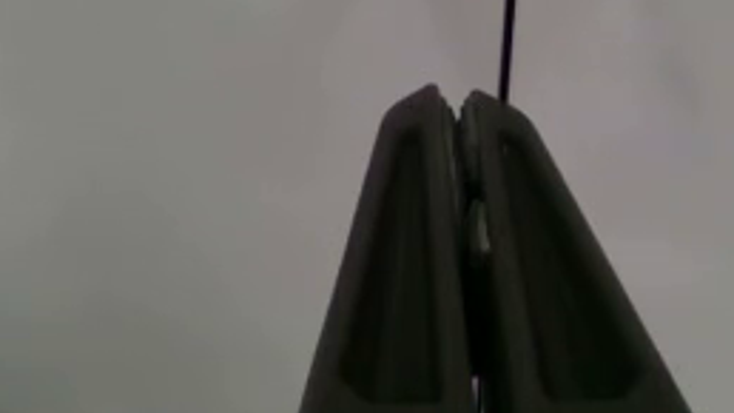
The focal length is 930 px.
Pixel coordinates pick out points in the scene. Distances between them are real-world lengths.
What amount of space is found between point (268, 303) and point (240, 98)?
135mm

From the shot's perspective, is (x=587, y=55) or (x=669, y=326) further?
(x=669, y=326)

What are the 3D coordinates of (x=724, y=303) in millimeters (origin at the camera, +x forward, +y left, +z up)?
(426, -164, -45)

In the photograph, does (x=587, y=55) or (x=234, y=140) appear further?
(x=234, y=140)

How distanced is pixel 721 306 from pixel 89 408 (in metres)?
0.40

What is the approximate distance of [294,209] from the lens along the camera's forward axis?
44.9cm

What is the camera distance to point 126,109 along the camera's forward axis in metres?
0.43

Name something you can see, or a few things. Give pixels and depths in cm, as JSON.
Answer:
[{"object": "cabinet doors", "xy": [55, 61], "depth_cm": 42.1}]

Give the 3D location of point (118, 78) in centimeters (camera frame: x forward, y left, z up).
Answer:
(41.9, 11.3, 5.8)

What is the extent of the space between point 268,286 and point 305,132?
10.9 cm

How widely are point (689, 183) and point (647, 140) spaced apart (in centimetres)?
2.8

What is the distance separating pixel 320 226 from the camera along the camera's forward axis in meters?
0.45

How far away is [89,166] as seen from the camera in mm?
462

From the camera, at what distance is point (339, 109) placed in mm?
402

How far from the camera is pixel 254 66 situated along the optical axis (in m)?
0.40

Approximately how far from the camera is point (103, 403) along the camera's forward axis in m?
0.61

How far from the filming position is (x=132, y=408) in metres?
0.60
